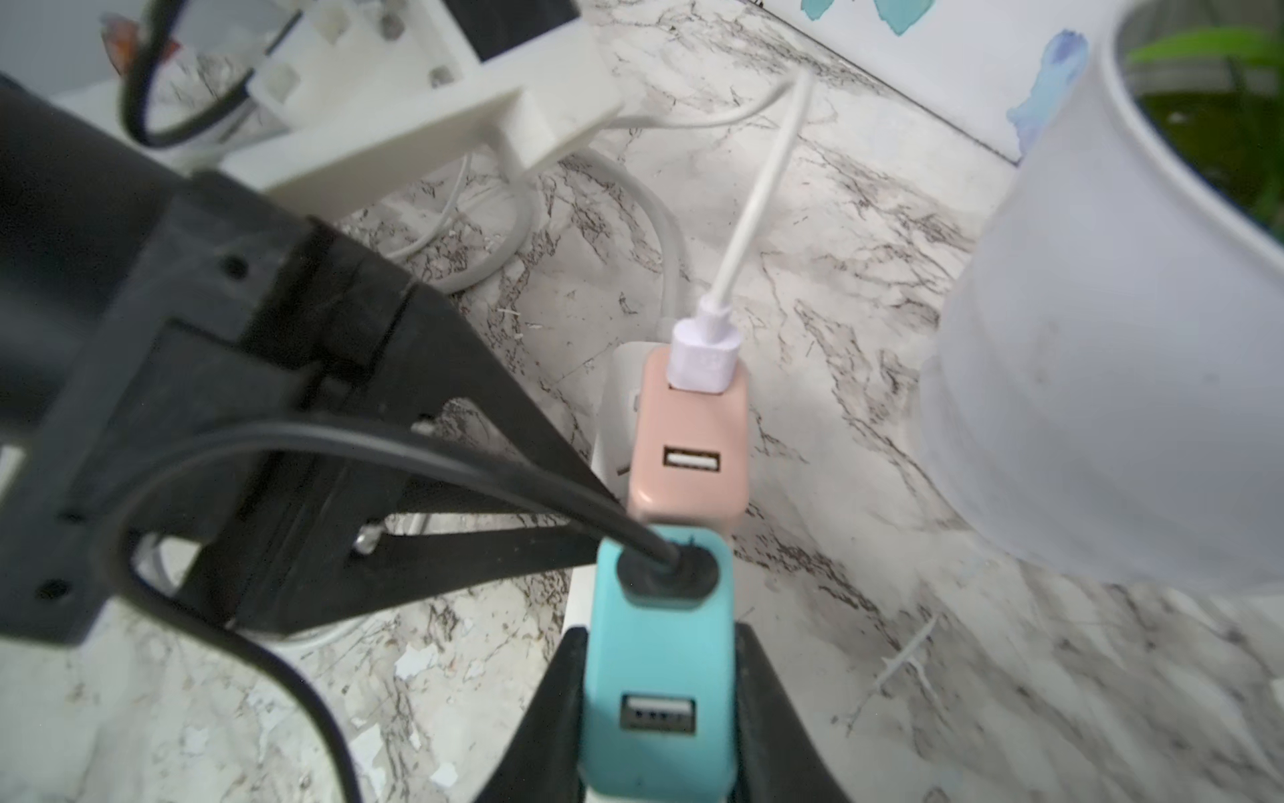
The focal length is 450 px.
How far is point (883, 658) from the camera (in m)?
0.141
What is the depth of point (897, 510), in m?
0.163
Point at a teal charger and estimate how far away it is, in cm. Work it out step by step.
Position in the image: (657, 726)
Edges: (586, 664), (734, 664)
Size in the image = 734 - 586 = 148 px
Real size ~ 2.5 cm
Depth = focal length * real size / size in the image = 450 * 2.5 / 148 = 7.6 cm
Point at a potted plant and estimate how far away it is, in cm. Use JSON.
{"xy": [1103, 383], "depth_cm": 9.0}
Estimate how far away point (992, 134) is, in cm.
28.1
